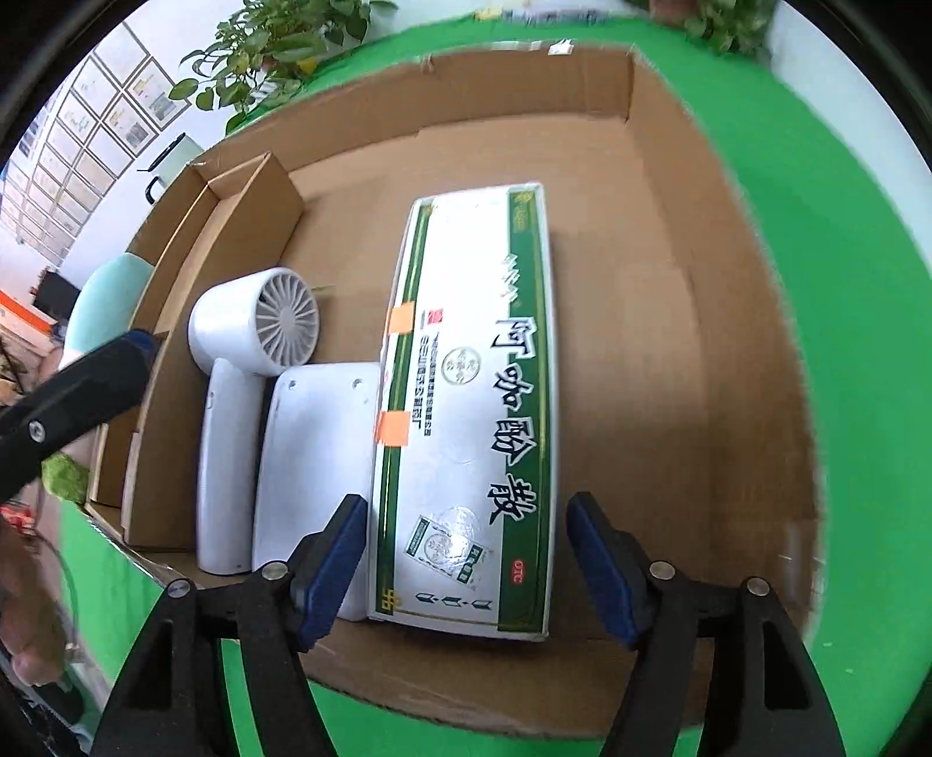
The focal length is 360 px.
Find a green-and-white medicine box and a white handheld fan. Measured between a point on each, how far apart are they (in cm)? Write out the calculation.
Green-and-white medicine box: pixel (472, 420), depth: about 12.1 cm
White handheld fan: pixel (251, 361), depth: about 13.2 cm
Gap across the image: about 9.6 cm
Depth gap = 13.2 - 12.1 = 1.1 cm
Straight-line distance = sqrt(gap across the image^2 + depth gap^2) = sqrt(9.6^2 + 1.1^2) = 9.7 cm
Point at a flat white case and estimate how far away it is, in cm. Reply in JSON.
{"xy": [315, 460], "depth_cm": 12.7}
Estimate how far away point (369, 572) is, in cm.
10.8
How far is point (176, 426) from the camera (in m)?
0.130
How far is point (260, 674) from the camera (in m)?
0.045
